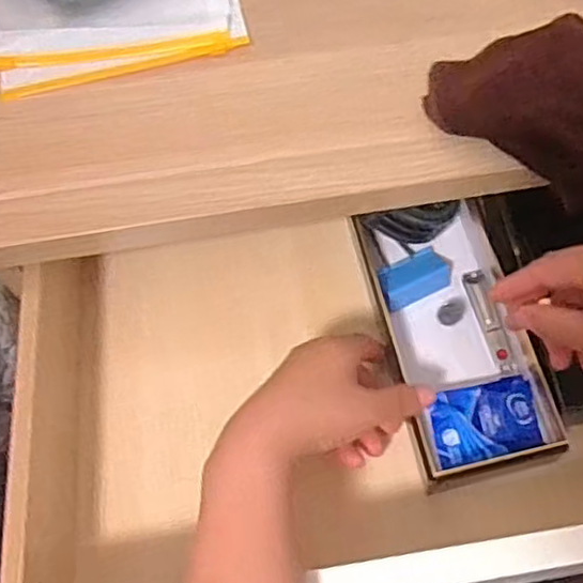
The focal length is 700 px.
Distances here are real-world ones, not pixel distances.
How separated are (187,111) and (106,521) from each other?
278mm

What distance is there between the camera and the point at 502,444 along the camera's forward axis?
1.467ft

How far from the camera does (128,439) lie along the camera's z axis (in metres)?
0.50

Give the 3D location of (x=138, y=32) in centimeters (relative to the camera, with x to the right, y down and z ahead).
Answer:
(-10.9, -18.6, 50.7)

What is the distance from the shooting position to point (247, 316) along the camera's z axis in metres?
0.54

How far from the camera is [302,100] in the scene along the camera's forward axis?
1.572 ft

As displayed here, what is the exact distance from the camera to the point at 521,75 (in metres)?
0.42

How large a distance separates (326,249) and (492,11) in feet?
0.69

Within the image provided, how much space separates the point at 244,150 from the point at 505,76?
6.84 inches

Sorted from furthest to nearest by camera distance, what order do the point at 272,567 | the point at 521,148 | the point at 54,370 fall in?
the point at 54,370, the point at 521,148, the point at 272,567

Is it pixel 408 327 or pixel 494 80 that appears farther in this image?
pixel 408 327

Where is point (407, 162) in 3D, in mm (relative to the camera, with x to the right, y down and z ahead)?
(75, -84, 449)

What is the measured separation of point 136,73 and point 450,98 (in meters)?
0.22

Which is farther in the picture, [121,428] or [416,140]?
[121,428]

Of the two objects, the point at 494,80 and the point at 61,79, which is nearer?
the point at 494,80

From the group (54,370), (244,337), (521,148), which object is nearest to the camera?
(521,148)

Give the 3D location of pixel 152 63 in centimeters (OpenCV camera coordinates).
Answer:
(-9.7, -16.1, 50.0)

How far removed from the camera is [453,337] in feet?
1.66

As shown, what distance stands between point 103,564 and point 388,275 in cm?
27.6

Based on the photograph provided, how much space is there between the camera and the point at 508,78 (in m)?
0.42

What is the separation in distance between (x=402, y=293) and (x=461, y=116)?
0.469 ft

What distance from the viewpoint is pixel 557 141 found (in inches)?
16.59

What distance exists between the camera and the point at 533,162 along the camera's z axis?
0.43 meters
